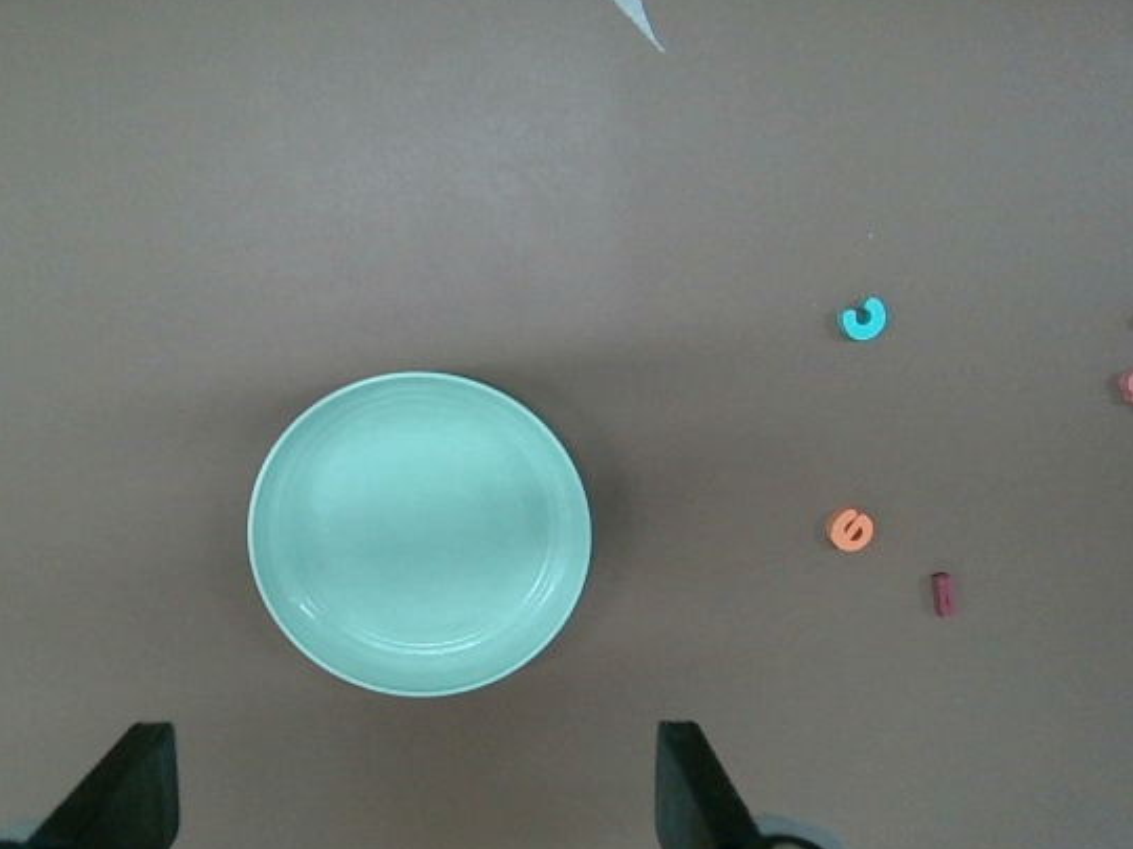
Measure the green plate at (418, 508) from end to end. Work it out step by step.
Physical size: about 19.7 cm
Endpoints: (248, 534), (590, 534)
Size in the image = 590 - 248 = 342 px
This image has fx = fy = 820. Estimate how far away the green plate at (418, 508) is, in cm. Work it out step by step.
Depth = focal length * physical size / size in the image = 820 * 19.7 / 342 = 47.2 cm
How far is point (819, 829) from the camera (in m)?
0.538
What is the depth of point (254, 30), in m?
0.435
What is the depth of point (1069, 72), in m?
0.443
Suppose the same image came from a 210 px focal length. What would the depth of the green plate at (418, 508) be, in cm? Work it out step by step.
Depth = focal length * physical size / size in the image = 210 * 19.7 / 342 = 12.1 cm
